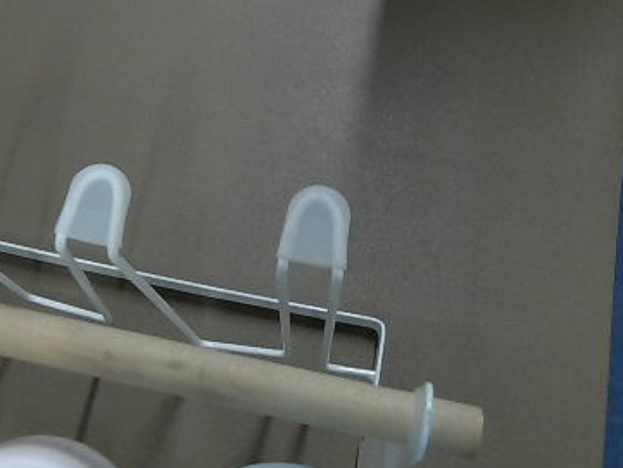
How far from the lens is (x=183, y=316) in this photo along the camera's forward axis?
387mm

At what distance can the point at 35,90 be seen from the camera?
427mm

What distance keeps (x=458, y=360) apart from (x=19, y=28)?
0.980 feet

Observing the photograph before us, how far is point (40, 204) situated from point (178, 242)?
7.5 cm

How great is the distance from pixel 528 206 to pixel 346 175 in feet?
0.31

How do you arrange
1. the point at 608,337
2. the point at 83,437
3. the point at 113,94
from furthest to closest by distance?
the point at 113,94 > the point at 608,337 > the point at 83,437

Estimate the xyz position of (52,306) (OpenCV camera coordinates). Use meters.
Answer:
(-0.126, 0.035, 0.381)

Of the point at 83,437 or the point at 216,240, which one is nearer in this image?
the point at 83,437

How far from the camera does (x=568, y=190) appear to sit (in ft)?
1.39

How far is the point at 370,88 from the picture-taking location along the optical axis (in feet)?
1.44

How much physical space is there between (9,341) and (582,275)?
29.6cm

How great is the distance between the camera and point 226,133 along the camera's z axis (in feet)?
1.39

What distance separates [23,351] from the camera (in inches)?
8.05

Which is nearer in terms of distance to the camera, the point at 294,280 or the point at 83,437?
the point at 83,437

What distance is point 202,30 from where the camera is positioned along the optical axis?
0.45 meters

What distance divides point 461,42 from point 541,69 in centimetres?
4.6

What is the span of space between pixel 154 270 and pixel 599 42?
0.28 metres

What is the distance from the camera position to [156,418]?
0.37 metres

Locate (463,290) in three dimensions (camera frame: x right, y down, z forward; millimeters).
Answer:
(75, 28, 402)

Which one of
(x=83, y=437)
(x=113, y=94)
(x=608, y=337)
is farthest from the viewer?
(x=113, y=94)

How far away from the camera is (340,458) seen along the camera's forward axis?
370 mm

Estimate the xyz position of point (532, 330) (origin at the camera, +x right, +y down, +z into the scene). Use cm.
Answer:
(10.7, 4.7, 39.7)

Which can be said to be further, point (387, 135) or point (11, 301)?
point (387, 135)
